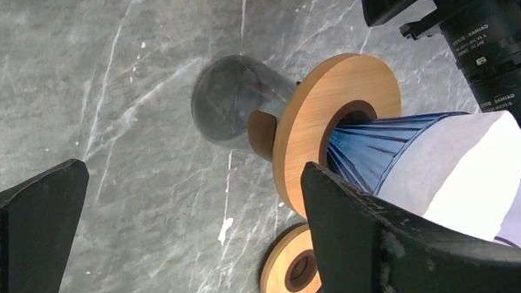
- How far are the pincers' tips from the dripper at pixel [375, 149] in meters? Just the number.
= 0.116
- How far are the pincers' tips from the paper filter at pixel [471, 173] in meters? Just the number.
= 0.124
